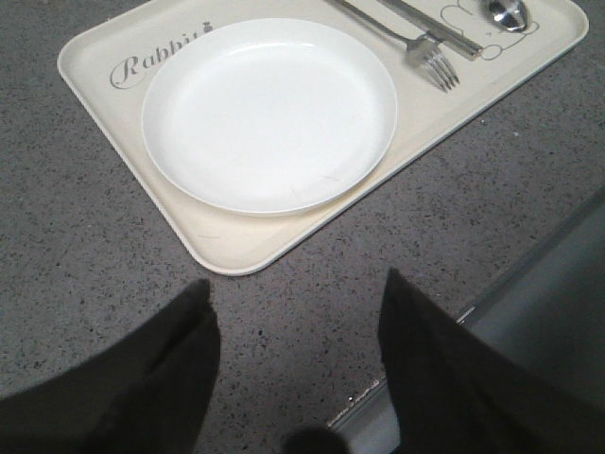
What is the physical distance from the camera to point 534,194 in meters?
0.314

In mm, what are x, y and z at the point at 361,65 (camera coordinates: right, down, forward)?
(45, -109, 361)

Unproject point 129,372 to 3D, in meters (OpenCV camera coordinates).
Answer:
(-0.028, 0.027, 0.075)

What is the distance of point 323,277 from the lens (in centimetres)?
28.8

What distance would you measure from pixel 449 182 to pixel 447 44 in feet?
0.448

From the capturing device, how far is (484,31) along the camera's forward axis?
0.394 meters

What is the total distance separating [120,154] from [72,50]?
128mm

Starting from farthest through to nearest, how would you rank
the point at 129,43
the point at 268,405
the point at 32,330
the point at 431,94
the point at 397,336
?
the point at 129,43 > the point at 431,94 > the point at 32,330 > the point at 268,405 > the point at 397,336

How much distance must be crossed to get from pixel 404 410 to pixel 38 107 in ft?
1.221

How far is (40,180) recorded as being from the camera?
0.332 m

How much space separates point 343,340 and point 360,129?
153 millimetres

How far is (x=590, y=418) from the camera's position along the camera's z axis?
0.213 feet

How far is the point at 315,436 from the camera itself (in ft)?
0.786

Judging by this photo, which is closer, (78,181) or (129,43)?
(78,181)

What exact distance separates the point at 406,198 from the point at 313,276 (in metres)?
0.085

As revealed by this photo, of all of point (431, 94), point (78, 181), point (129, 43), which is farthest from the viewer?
point (129, 43)

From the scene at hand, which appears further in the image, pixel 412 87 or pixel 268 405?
pixel 412 87

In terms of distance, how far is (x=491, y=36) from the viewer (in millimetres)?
391

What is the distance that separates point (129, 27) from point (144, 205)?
7.17 inches

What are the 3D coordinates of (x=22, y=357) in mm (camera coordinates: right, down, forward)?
(-162, 87, 269)

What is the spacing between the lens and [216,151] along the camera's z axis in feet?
1.101

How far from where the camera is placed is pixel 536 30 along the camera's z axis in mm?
392

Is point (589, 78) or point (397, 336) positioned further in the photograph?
point (589, 78)
